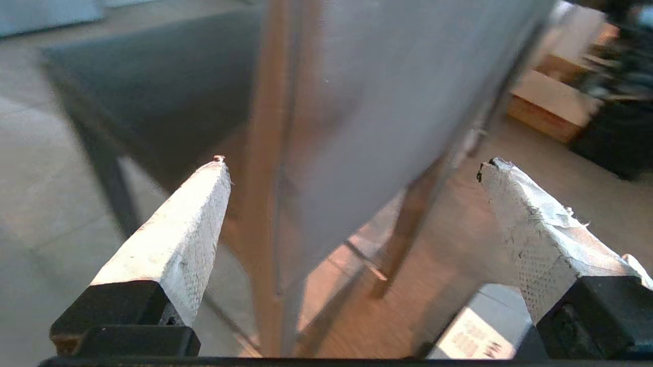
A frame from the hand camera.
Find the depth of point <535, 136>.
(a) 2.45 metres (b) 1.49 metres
b
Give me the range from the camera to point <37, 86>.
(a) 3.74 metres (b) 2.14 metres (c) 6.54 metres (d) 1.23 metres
d
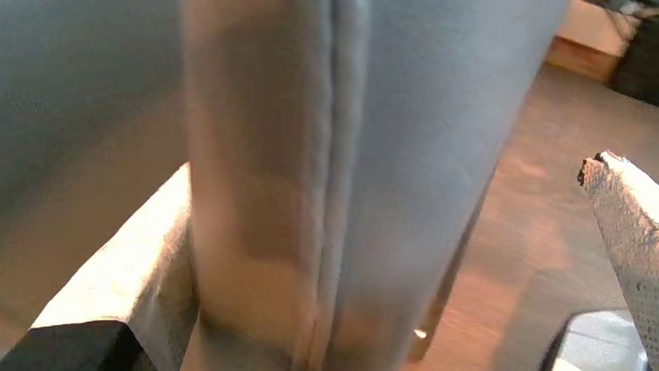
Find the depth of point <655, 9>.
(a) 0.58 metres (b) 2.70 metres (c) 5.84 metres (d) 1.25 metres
d
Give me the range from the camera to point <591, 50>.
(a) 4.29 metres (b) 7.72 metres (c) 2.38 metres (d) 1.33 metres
d
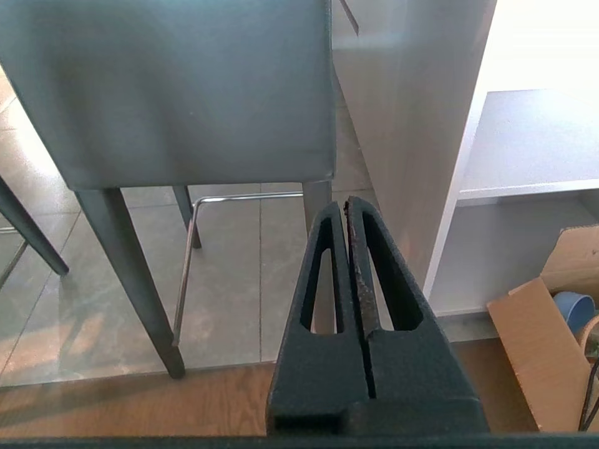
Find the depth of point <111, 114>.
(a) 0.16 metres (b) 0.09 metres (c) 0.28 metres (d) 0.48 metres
d
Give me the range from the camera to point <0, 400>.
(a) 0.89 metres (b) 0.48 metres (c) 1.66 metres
a
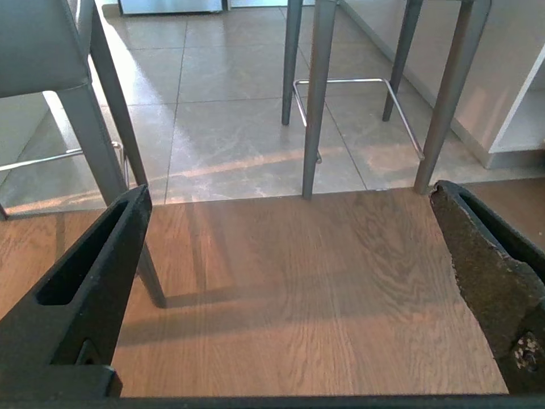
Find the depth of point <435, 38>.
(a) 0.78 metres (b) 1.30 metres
b
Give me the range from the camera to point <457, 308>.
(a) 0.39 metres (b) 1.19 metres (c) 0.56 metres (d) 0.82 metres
d
